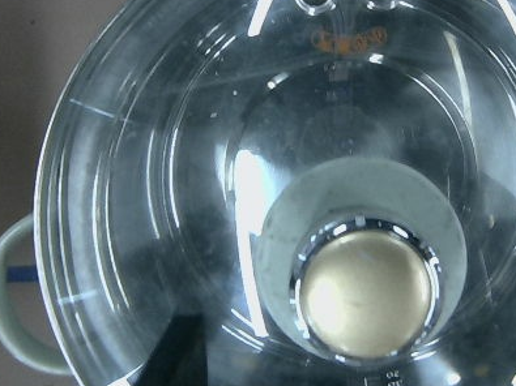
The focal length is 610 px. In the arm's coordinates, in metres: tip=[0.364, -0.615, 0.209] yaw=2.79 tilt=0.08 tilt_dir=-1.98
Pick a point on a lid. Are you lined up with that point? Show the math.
Lid: pixel (389, 223)
Spot straight below the gripper: (380, 312)
Gap right in the image: about 0.003 m
Gap up in the image: about 0.024 m
Image right, in the arm's axes = (cos(yaw), sin(yaw)) = (cos(2.79), sin(2.79)) = (-0.939, 0.344)
Image up, in the arm's axes = (-sin(yaw), cos(yaw)) = (-0.344, -0.939)
Move = gap right * image right + gap up * image up = 0.003 * (-0.939, 0.344) + 0.024 * (-0.344, -0.939) = (-0.011, -0.022) m
New position = tip + move = (0.364, -0.615) + (-0.011, -0.022) = (0.353, -0.637) m
Length of the move = sqrt((-0.011)^2 + (-0.022)^2) = 0.025 m
Lined up (within 0.02 m)? 0.025 >= 0.02, so no
